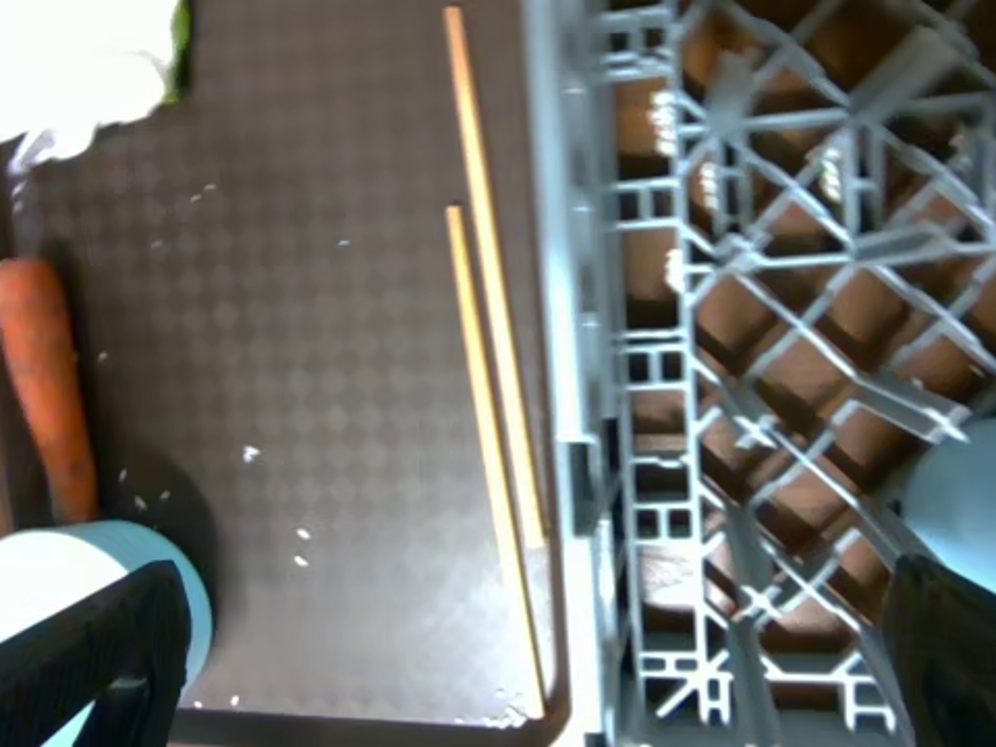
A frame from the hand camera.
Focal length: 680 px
Query: Which of right or left would make the claim 'the carrot isn't on the gripper's ___' the truth, judging by the camera view?
Result: Right.
Query: If you stood in front of the camera looking at it, would the carrot be on your right?
Result: Yes.
Query: Suppose two grippers wait at opposite side edges of the image. Which one, left or right, has the shorter reach to the light-blue cup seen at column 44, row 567?
Result: Left.
Query: If the light-blue cup were knocked straight sideways toward the farther of the photo's left and right edges, which edge would it head for, right or left?
Result: Right.
